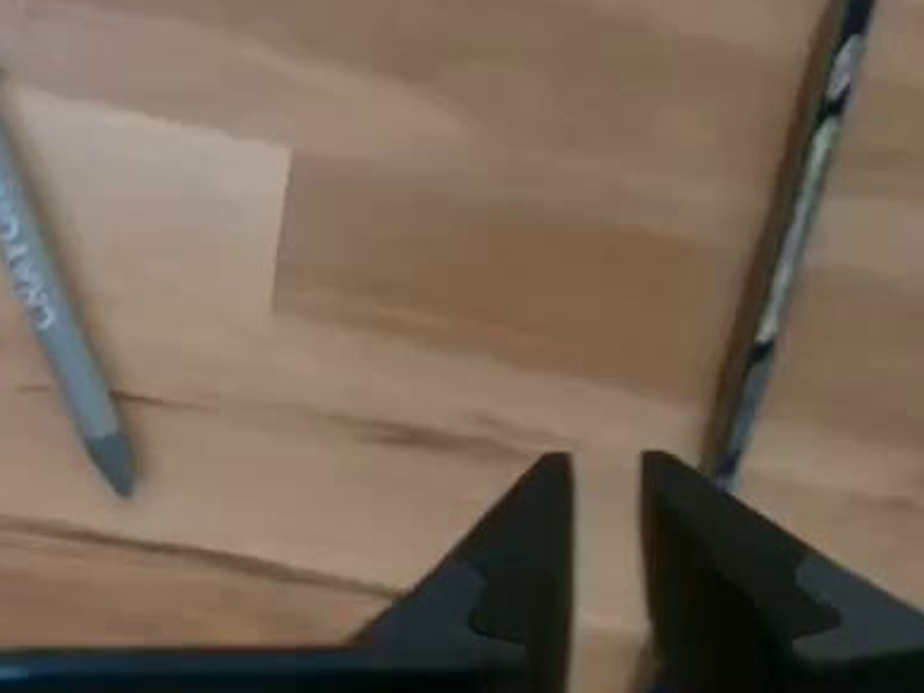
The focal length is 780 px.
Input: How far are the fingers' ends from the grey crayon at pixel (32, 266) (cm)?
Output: Roughly 12.9 cm
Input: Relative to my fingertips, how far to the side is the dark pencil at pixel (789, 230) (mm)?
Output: Right: 37 mm
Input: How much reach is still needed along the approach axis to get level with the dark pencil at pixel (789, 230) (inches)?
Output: Roughly 2.1 in
